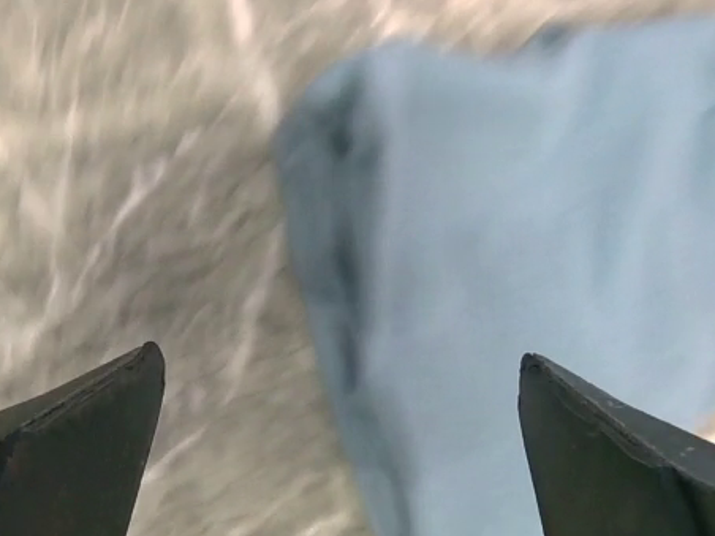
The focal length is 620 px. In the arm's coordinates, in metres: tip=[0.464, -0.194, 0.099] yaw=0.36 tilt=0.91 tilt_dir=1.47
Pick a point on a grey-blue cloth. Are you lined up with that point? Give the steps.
Grey-blue cloth: at (557, 200)
Going straight down, the gripper lands at: (225, 317)
Offset right in the picture ~ 0.150 m
Offset up in the picture ~ 0.047 m
Picture right, in the arm's axes = (cos(yaw), sin(yaw)) = (cos(0.36), sin(0.36)) = (0.936, 0.352)
Picture up, in the arm's axes = (-sin(yaw), cos(yaw)) = (-0.352, 0.936)
Move = offset right * picture right + offset up * picture up = 0.150 * (0.936, 0.352) + 0.047 * (-0.352, 0.936) = (0.124, 0.097) m
New position = tip + move = (0.464, -0.194) + (0.124, 0.097) = (0.588, -0.097) m
Length of the move = sqrt(0.124**2 + 0.097**2) = 0.157 m
Lined up (within 0.02 m)? 0.157 >= 0.02, so no
